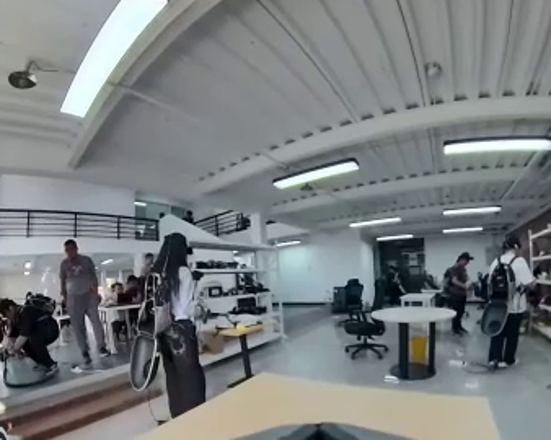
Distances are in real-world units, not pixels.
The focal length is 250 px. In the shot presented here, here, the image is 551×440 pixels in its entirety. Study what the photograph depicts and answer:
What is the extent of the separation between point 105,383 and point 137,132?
294.3 cm

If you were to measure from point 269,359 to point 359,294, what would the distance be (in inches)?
106.98

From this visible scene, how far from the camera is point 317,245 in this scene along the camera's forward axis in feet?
19.106

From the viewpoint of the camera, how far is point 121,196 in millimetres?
6855

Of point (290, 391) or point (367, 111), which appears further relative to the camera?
point (367, 111)

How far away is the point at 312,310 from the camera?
6335 millimetres

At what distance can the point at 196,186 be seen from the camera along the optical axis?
3986 mm

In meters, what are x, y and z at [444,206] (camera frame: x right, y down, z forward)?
(3.412, -0.472, 4.489)

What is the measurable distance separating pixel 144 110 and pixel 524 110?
3.428 m

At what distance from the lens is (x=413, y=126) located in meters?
2.263

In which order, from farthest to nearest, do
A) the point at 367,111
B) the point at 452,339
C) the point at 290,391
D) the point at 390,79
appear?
the point at 452,339 > the point at 367,111 > the point at 390,79 > the point at 290,391

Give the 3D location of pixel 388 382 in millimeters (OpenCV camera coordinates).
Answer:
(1181, 1676, 2027)

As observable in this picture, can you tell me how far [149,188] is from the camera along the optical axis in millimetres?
3376

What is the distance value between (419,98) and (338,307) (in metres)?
4.546

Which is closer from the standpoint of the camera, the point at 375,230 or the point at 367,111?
the point at 367,111

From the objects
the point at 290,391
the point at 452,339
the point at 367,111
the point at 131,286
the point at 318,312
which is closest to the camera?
the point at 290,391

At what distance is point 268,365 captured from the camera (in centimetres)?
301.2

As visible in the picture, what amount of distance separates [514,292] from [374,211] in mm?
3346

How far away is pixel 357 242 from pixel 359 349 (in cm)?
275.1

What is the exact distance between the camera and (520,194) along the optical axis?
3618mm

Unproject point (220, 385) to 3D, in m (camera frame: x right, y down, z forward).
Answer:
(-0.734, 1.905, 2.509)

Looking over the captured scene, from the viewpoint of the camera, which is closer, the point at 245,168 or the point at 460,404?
the point at 460,404

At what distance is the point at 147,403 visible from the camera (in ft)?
6.727
